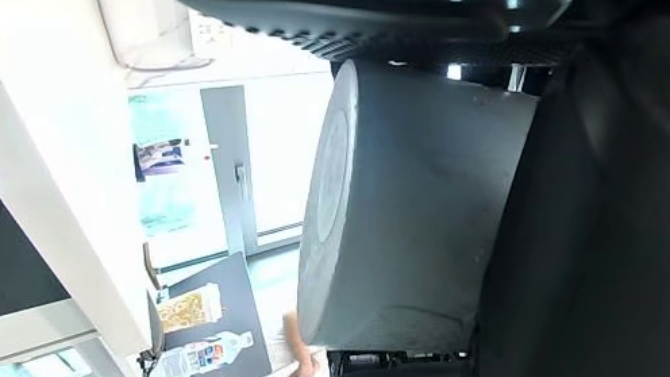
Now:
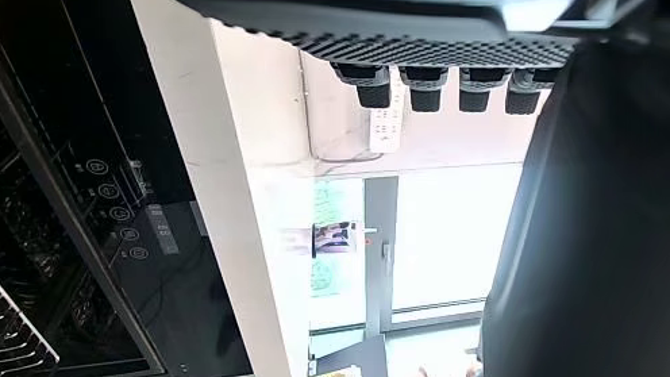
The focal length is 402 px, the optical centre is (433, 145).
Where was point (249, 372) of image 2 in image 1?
[65, 296]
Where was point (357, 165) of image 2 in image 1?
[182, 74]
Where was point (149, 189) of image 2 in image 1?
out of view
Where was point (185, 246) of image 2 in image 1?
out of view
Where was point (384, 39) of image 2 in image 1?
on the gripper
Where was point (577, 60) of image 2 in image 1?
on the gripper
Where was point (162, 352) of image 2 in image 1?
out of view
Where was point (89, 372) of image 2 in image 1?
out of view
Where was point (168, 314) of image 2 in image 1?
out of view
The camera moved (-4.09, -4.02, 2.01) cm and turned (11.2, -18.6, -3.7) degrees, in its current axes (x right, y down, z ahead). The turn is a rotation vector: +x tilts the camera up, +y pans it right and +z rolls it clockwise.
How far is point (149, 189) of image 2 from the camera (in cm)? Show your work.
Match in image 1: out of view, so can't triangulate
Estimated depth ≈ 33.8 cm
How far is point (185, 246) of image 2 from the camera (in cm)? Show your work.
Match in image 1: out of view, so can't triangulate
Estimated depth ≈ 38.1 cm
